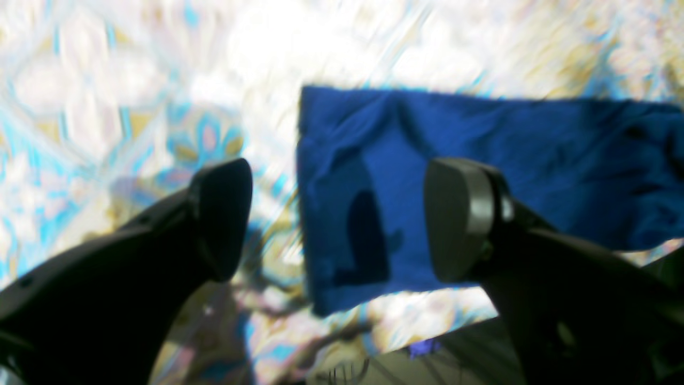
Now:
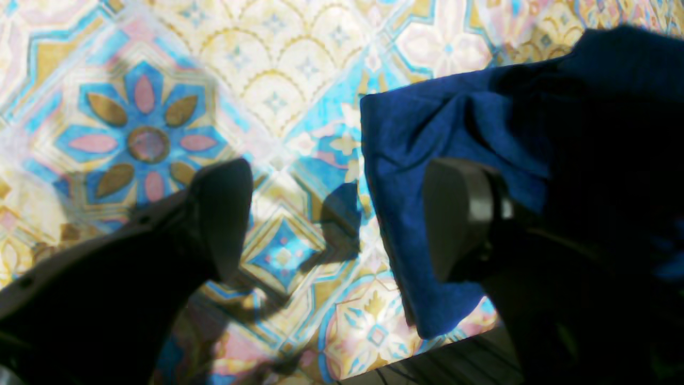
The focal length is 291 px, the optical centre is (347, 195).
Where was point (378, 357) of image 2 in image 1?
[414, 333]
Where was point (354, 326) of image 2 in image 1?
[388, 308]
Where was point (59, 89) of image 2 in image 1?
[153, 141]
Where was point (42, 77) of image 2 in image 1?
[141, 134]
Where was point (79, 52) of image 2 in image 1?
[164, 113]
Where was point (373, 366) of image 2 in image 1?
[411, 341]
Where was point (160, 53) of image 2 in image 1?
[217, 104]
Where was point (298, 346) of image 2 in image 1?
[343, 324]
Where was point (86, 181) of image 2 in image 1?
hidden
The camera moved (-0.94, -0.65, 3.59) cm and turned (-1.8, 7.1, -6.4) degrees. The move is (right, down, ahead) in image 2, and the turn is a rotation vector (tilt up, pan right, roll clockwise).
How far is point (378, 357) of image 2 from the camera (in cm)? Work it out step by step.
Match in image 1: (414, 333)
Lens distortion: small
Without the rotation = (414, 333) rotated by (1.8, -7.1, 6.4) degrees = (362, 324)
Shift in y = 324 - 357 = -33 px
Pixels from centre = 324 - 195 = 129 px
Depth = (focal length · move down - pixels from centre · move ahead) / shift = (291 · (-0.65) - 129 · 3.59) / (-33) = (-189.15 - 463.11) / (-33) = -652.26 / (-33) = 19.8 cm
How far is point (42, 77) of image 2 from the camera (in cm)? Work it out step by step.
Match in image 1: (141, 134)
Lens distortion: too large to triangulate
Depth ≈ 12.3 cm
